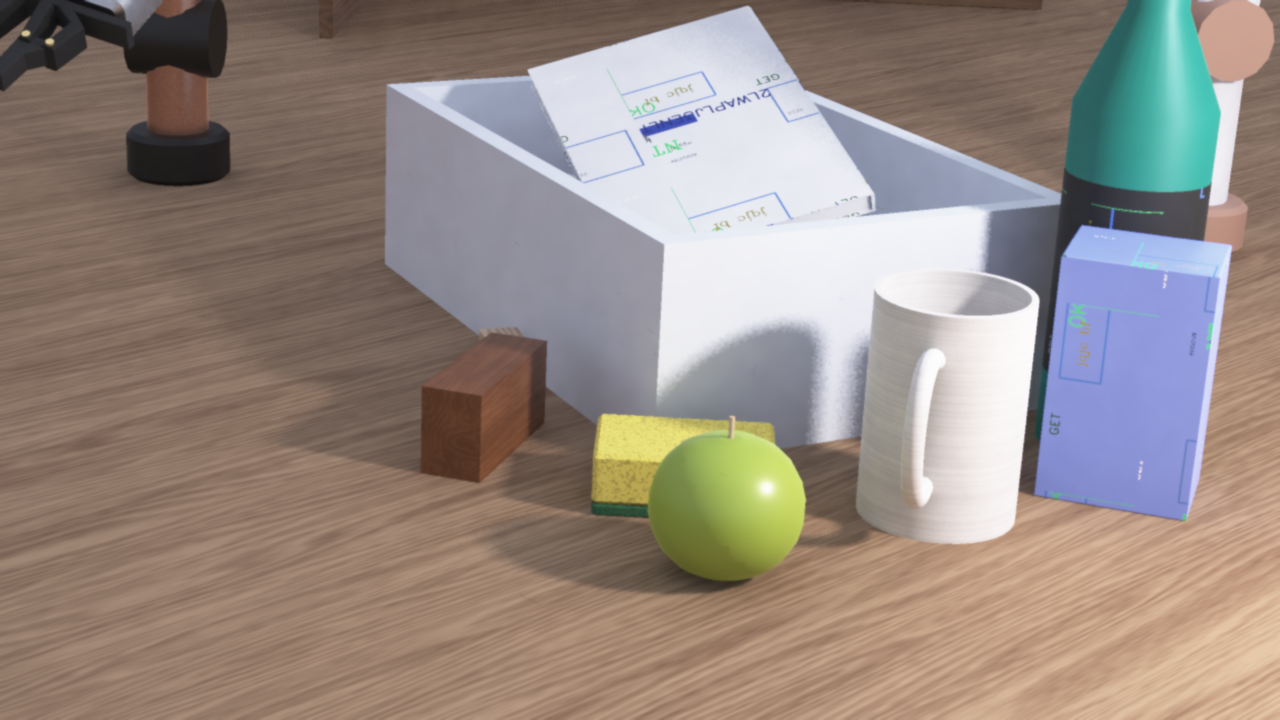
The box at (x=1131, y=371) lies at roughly 42.7 inches from the camera.
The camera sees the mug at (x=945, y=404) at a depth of 40.8 inches.
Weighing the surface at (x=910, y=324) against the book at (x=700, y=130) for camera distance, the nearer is the surface at (x=910, y=324).
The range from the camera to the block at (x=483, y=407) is 43.1 inches.
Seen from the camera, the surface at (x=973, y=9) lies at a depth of 97.2 inches.
